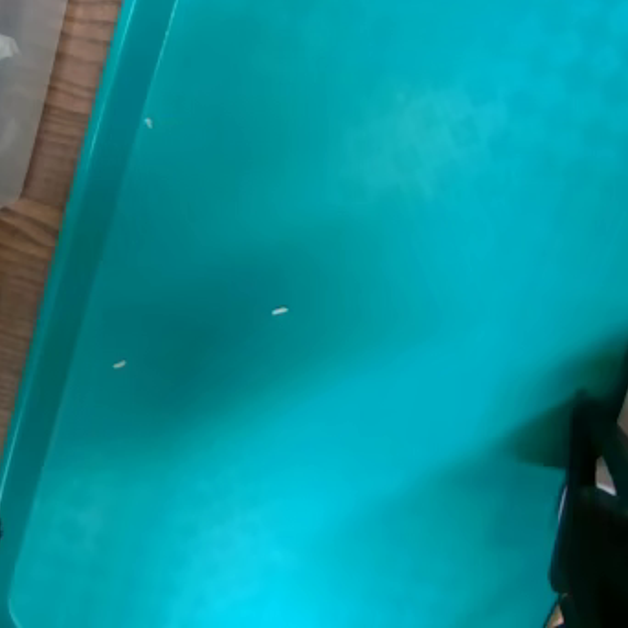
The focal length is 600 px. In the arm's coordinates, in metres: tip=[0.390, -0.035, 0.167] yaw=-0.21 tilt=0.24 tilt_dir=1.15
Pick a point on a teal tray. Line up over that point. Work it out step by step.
Teal tray: at (415, 153)
Spot straight below the gripper: (258, 291)
Error right in the image ≈ 0.065 m
Error up in the image ≈ 0.059 m
Image right, in the arm's axes = (cos(yaw), sin(yaw)) = (cos(-0.21), sin(-0.21)) = (0.978, -0.208)
Image up, in the arm's axes = (-sin(yaw), cos(yaw)) = (0.208, 0.978)
Move = error right × image right + error up × image up = 0.065 × (0.978, -0.208) + 0.059 × (0.208, 0.978) = (0.076, 0.044) m
New position = tip + move = (0.390, -0.035) + (0.076, 0.044) = (0.466, 0.009) m
Distance to move = √(0.076² + 0.044²) = 0.088 m
Lined up to begin with (within 0.02 m)? 0.088 ≥ 0.02, so no
